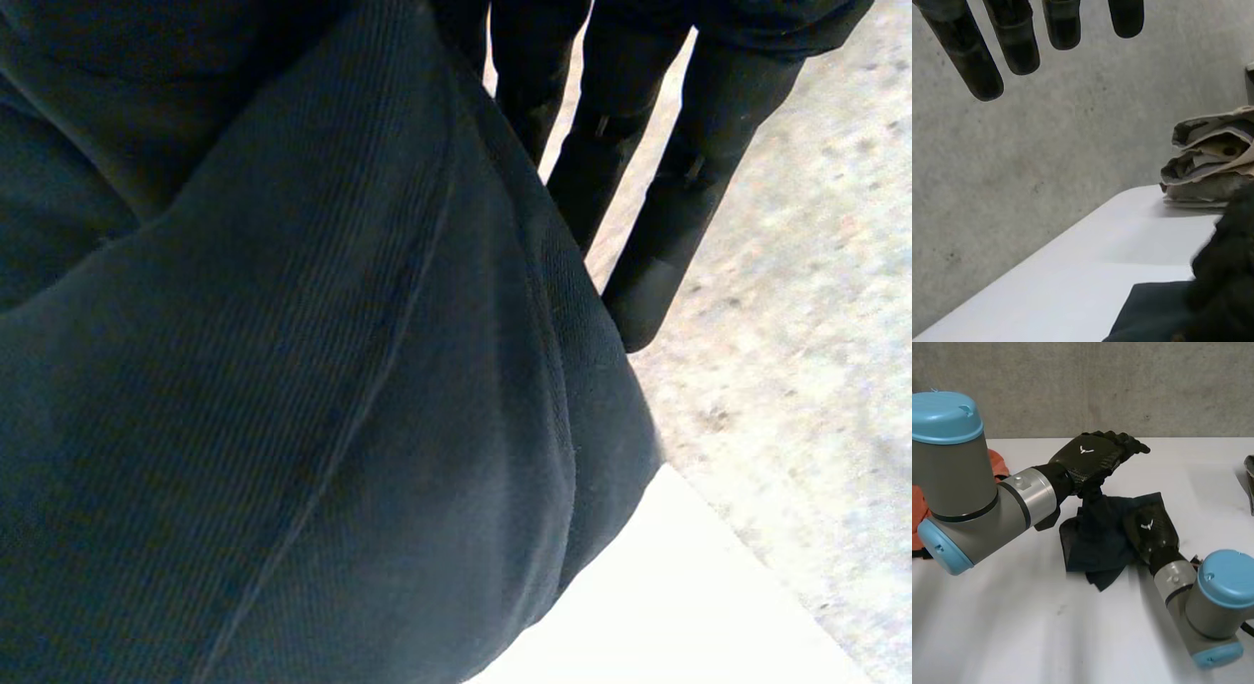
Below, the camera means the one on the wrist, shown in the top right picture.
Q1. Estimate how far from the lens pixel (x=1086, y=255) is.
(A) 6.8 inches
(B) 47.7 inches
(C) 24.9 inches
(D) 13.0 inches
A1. C

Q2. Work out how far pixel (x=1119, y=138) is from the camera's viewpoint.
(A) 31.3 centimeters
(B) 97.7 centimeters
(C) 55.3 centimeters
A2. B

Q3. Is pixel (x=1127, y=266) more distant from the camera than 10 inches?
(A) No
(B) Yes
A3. B

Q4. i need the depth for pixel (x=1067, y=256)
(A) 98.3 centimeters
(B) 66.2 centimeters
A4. B

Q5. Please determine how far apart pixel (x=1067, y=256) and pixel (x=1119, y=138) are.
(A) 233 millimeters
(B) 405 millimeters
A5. B

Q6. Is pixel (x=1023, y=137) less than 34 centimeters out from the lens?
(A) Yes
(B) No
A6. B

